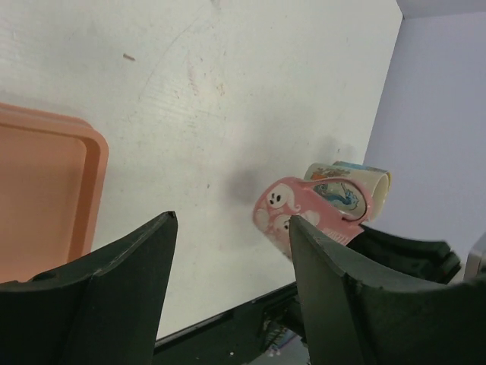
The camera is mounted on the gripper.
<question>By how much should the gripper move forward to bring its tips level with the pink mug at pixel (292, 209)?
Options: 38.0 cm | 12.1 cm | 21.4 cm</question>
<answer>12.1 cm</answer>
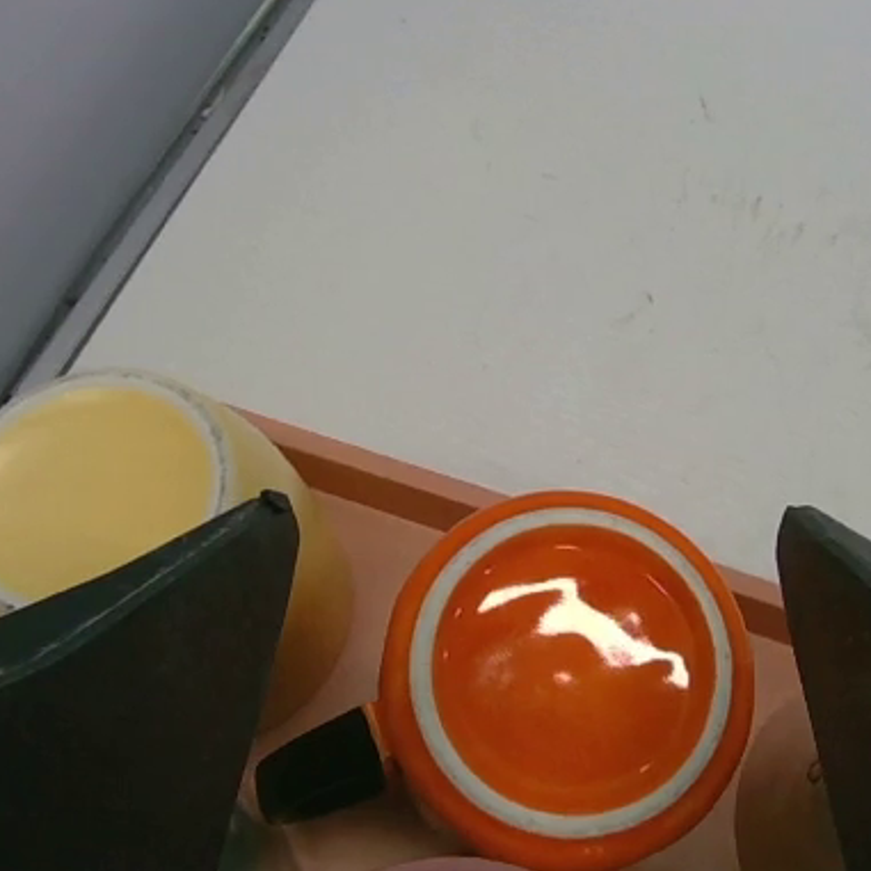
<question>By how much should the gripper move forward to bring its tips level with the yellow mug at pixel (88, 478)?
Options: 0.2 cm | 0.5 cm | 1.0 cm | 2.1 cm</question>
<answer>2.1 cm</answer>
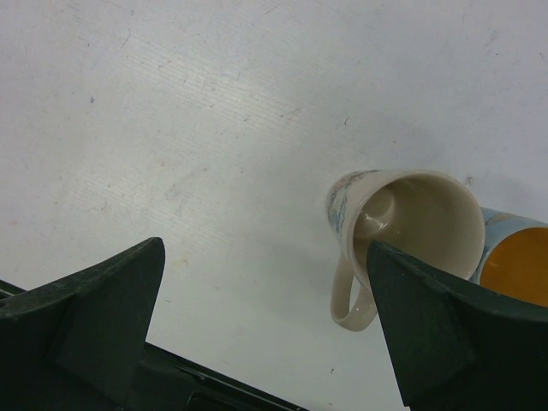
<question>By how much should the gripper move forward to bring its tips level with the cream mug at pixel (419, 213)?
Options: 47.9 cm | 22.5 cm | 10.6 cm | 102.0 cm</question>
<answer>10.6 cm</answer>
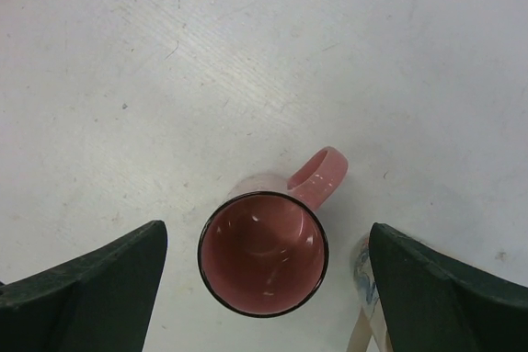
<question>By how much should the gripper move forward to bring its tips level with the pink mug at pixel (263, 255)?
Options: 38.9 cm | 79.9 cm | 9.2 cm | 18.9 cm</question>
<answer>9.2 cm</answer>
